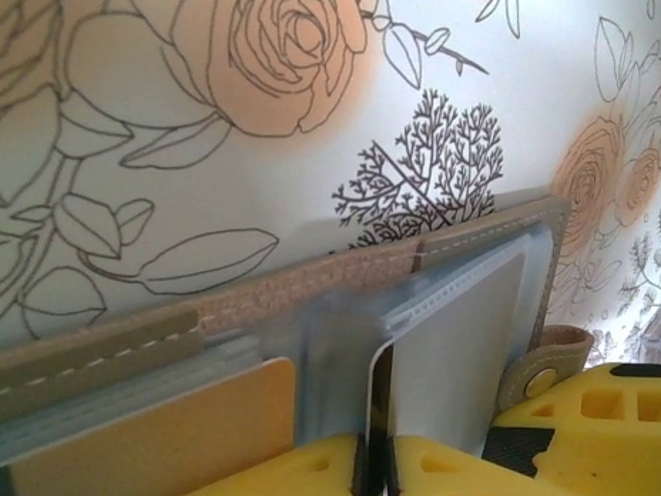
> So is point (507,291) further from the camera than 20 centimetres, would you say?
no
> Distance of the orange-yellow card seen at (147,456) from the lens? Give it in cm. Digits only.
7
> From where this photo was taken, how far away is the light blue card seen at (460,342)? Give it in cm. Digits only.
11
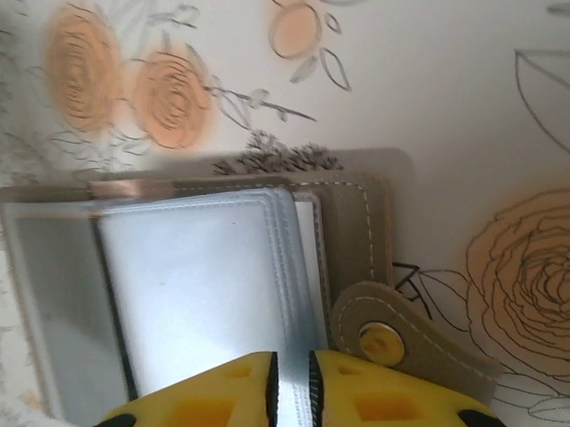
> So is the pale glossy sleeve seen at (196,279) further from the camera than 19 centimetres, would you say?
no
> Distance of point (512,215) from the lens? Give it in cm. Digits only.
7
> From where this photo was taken, how far away is point (124,129)? Give it in cm. Digits only.
12
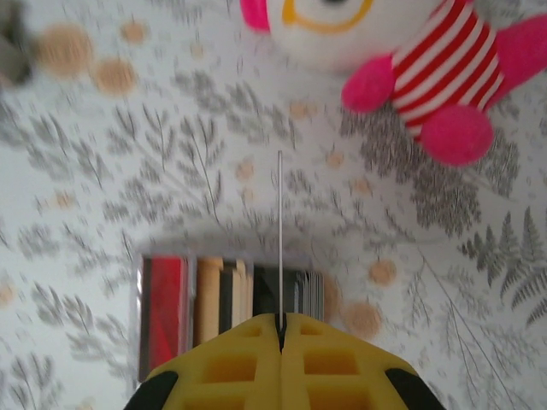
> So is point (517,201) further from the camera than 60 centimetres, would you say?
no
> Distance of the striped plush seen at (427,51) from the lens? Give it in cm. Digits only.
20
> From where this photo was taken, how far away is point (122,276)? Give it in cm. Digits only.
24
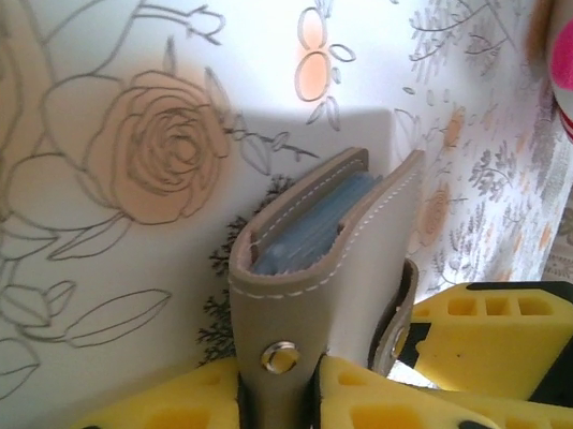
> So is the card holder seen at (353,236) further from the camera than 6 centimetres, would you say?
yes
> Distance of the light blue credit card seen at (305,225) from the lens? Give it in cm. Digits only.
9
> From where this photo was taken, how far away is point (72,422)? Give it in cm. Digits only.
7
